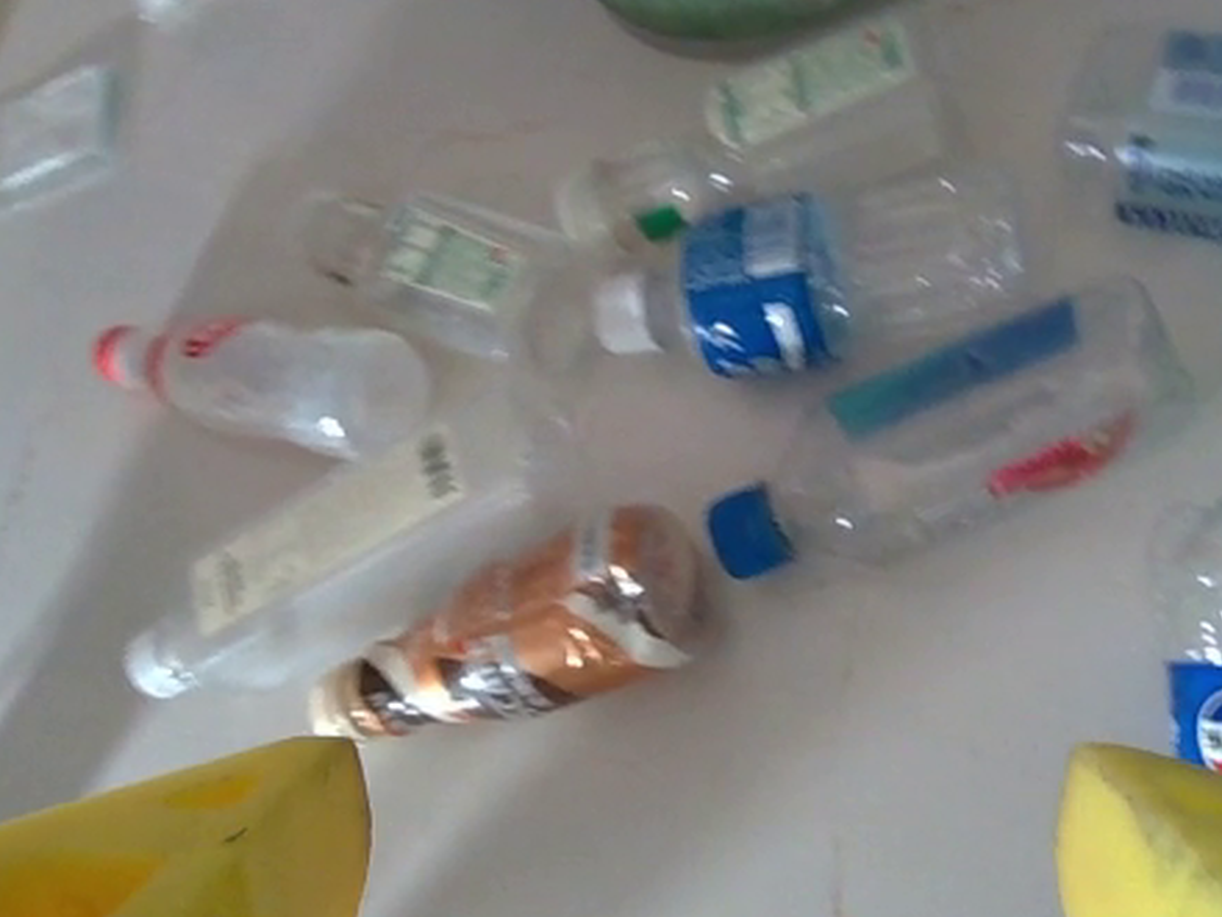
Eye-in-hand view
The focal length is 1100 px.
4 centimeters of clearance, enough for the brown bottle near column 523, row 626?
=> No
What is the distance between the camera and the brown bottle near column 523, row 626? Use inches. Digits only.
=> 14.5
